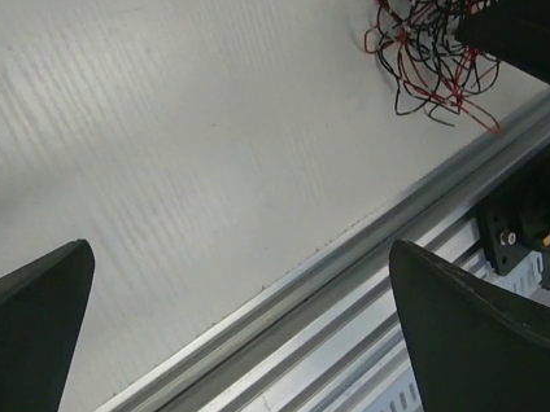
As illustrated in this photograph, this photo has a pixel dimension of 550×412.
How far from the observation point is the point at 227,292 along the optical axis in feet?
0.969

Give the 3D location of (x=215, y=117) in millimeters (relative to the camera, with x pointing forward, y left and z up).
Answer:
(274, 34, 48)

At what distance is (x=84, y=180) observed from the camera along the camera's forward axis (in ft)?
0.790

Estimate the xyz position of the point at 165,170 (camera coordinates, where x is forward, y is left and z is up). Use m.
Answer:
(0.263, 0.059, 0.018)

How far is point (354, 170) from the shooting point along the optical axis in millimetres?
336

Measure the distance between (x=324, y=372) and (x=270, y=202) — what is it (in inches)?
5.02

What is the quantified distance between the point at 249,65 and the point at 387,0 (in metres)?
0.113

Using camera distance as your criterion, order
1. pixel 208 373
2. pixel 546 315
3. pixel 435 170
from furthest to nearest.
pixel 435 170, pixel 208 373, pixel 546 315

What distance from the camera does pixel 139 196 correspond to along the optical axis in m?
0.257

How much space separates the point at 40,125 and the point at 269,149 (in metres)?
0.125

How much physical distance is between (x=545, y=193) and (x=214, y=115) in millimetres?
310

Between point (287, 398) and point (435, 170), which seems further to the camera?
point (435, 170)

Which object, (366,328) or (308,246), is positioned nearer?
(308,246)

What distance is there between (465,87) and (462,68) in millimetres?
19

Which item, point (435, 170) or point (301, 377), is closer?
point (301, 377)

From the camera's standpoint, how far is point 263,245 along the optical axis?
0.999ft

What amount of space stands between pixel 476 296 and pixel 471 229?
1.071ft

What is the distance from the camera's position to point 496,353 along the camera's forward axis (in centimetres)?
9.1

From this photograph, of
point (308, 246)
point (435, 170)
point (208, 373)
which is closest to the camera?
point (208, 373)

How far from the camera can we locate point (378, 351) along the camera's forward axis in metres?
0.371

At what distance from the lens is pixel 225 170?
0.282 m

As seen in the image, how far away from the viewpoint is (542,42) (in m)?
0.285

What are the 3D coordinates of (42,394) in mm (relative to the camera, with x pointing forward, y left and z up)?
(113, 53, -43)
